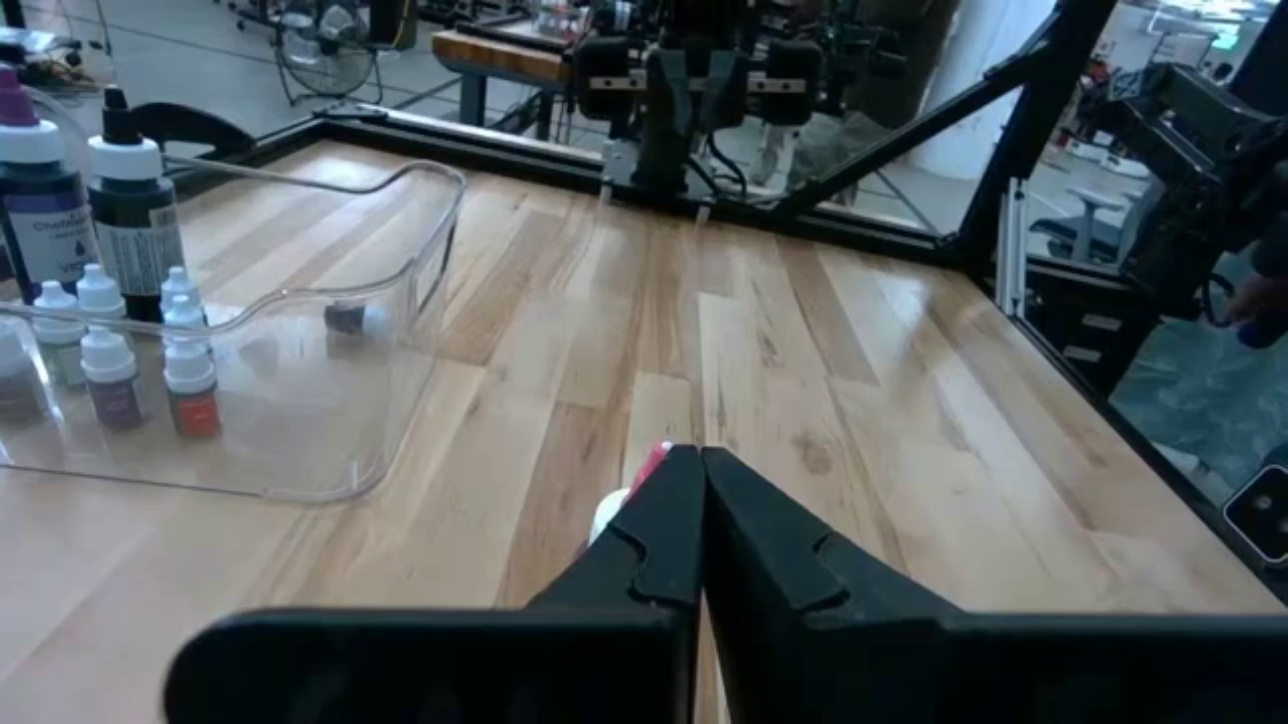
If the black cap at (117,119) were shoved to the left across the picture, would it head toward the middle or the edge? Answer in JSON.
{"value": "the edge"}
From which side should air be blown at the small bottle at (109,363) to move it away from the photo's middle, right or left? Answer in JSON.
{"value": "right"}
